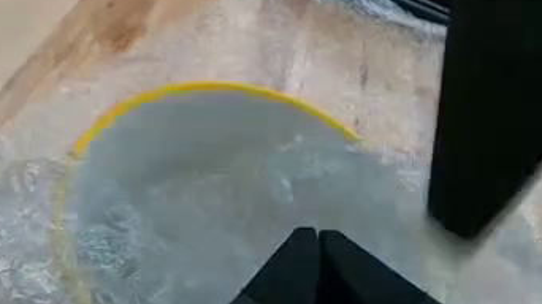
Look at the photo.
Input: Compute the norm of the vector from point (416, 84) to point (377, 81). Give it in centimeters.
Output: 3.4 cm.
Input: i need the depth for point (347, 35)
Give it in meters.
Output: 0.379 m.
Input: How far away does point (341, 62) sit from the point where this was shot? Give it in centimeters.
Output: 35.6 cm.
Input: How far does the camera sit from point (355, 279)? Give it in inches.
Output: 3.1 in.
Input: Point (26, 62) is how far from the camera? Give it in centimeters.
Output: 25.8 cm.
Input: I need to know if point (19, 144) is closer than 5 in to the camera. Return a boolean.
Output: False
